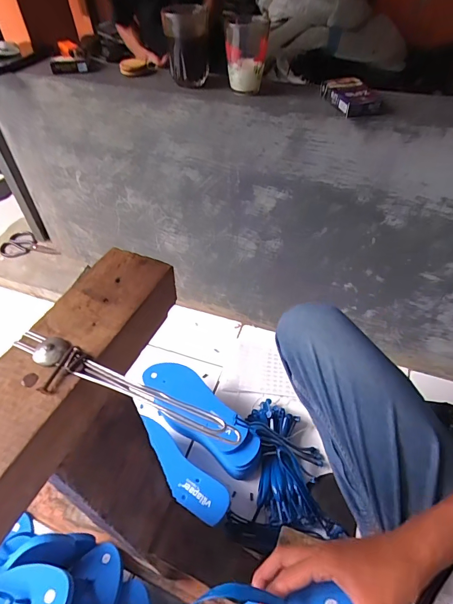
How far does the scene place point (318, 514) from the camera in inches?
25.23

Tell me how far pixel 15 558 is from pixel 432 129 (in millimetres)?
803

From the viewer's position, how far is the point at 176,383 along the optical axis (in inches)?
29.25

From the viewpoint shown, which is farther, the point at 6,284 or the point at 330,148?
the point at 6,284

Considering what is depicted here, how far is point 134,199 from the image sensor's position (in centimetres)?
79.1

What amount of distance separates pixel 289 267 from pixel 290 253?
0.038 meters

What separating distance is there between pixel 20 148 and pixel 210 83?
1.474 feet

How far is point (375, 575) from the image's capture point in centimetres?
32.3

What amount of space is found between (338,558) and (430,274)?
1.622 feet

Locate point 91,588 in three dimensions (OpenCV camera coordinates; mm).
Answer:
(-191, 406, 532)

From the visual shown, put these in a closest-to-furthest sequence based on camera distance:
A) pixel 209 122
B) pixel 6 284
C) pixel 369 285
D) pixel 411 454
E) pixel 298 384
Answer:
pixel 411 454, pixel 298 384, pixel 209 122, pixel 369 285, pixel 6 284

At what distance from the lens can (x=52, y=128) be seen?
73.2 centimetres

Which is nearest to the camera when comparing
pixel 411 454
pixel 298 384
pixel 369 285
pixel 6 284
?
pixel 411 454

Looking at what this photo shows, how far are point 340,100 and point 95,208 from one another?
1.843 ft

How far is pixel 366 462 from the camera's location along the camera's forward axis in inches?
18.15

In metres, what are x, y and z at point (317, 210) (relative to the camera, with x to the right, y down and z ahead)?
(0.157, -0.159, 0.650)

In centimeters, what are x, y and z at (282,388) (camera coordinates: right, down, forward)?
(12.0, 18.6, 81.0)

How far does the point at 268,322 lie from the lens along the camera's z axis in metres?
0.908

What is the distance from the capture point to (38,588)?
0.439 meters

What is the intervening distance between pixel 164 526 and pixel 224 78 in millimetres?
649

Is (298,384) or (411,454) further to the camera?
(298,384)

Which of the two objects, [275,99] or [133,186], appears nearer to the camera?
[275,99]

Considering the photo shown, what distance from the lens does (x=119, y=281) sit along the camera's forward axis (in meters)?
0.266
